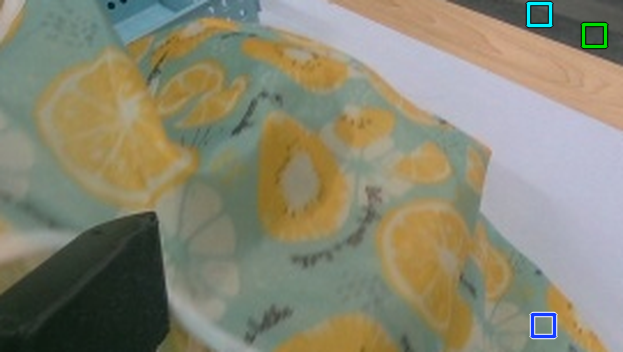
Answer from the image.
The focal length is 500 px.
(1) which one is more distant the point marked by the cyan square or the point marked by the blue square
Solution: the point marked by the cyan square
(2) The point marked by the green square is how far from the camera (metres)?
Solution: 1.5 m
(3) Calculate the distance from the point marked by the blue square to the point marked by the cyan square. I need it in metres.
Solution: 1.6 m
